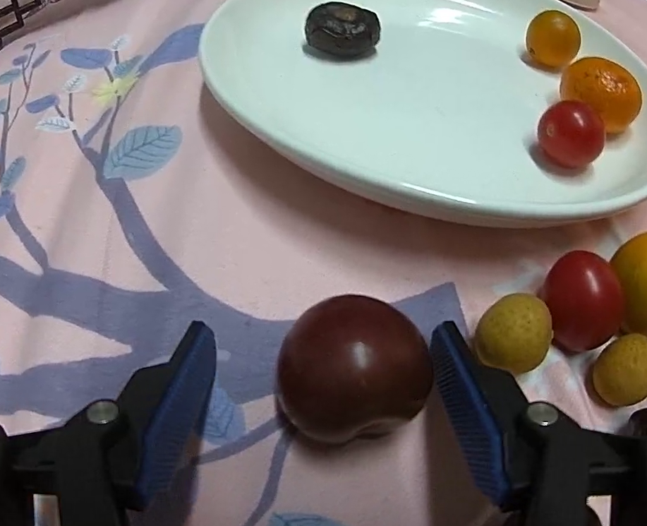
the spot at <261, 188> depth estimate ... 17.0 cm.
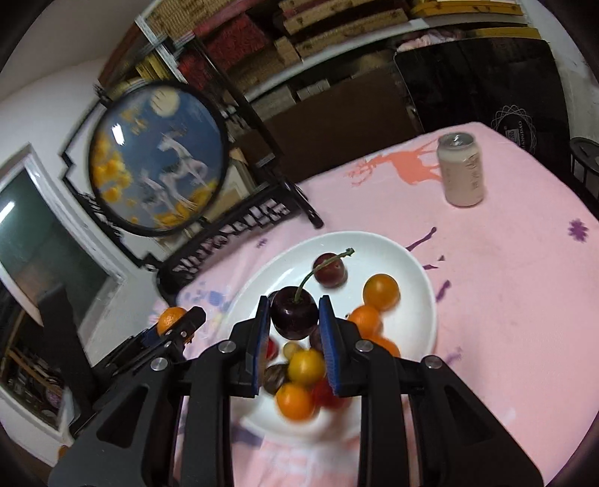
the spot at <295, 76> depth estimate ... 89.2 cm.
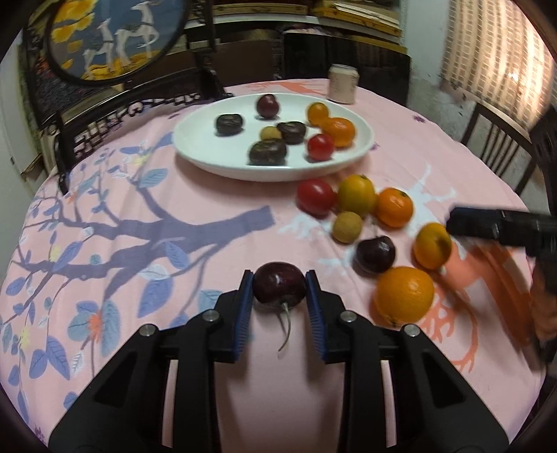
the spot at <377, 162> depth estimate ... 24.8 cm.
